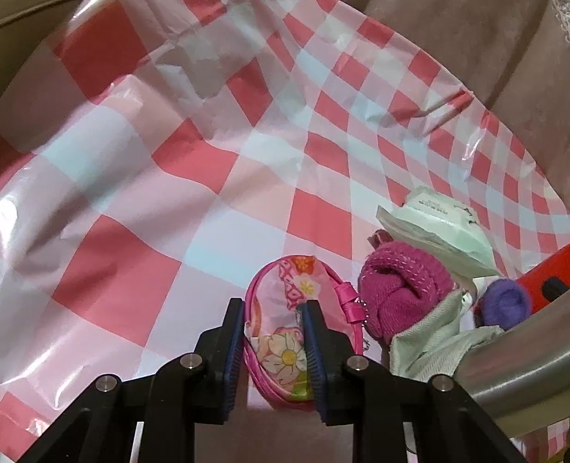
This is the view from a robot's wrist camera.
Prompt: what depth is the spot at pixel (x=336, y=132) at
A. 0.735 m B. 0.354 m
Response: B.

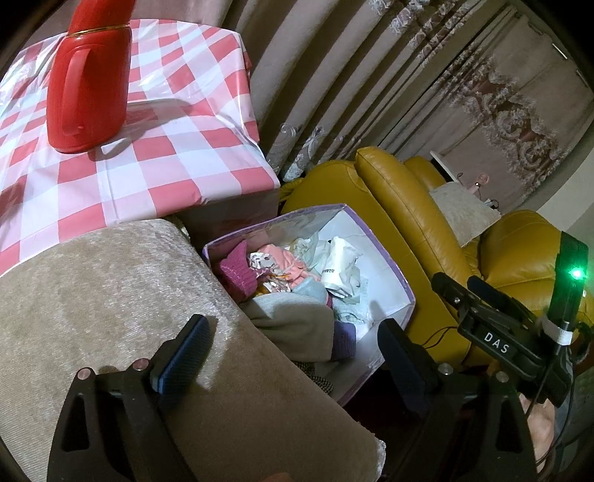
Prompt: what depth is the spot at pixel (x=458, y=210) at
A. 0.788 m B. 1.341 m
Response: A.

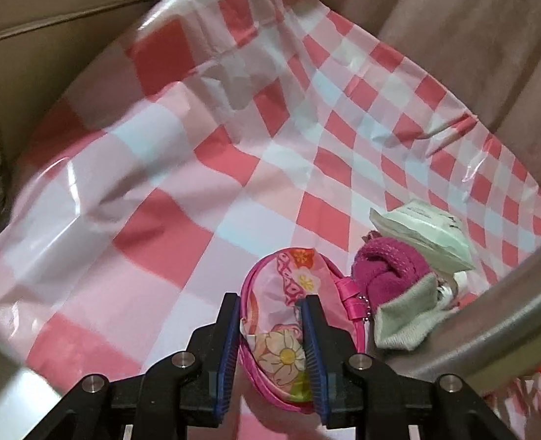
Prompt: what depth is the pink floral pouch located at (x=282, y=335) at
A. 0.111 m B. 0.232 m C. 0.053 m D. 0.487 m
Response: A.

